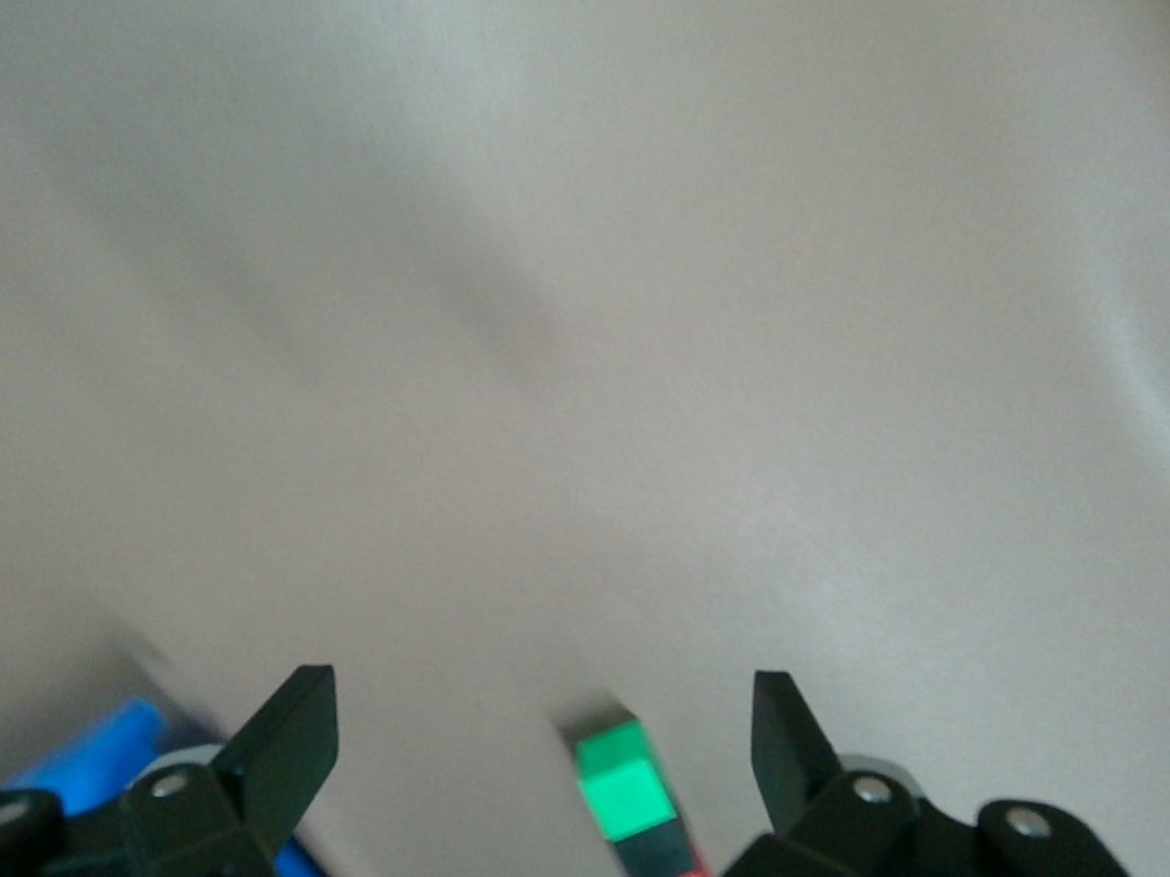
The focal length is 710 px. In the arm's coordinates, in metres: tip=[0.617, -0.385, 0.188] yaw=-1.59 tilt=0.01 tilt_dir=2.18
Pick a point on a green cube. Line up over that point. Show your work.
Green cube: at (624, 790)
Spot straight below the gripper: (574, 540)
Error right in the picture: about 0.021 m
Error up in the picture: about -0.119 m
Picture right, in the arm's axes = (cos(yaw), sin(yaw)) = (cos(-1.59), sin(-1.59)) = (-0.019, -1.000)
Picture up, in the arm's axes = (-sin(yaw), cos(yaw)) = (1.000, -0.019)
Move = error right * picture right + error up * picture up = 0.021 * (-0.019, -1.000) + (-0.119) * (1.000, -0.019) = (-0.119, -0.019) m
Target = tip + move = (0.617, -0.385) + (-0.119, -0.019) = (0.498, -0.404) m
Length of the move = sqrt((-0.119)^2 + (-0.019)^2) = 0.121 m
Lined up already (within 0.02 m)? 0.121 >= 0.02, so no
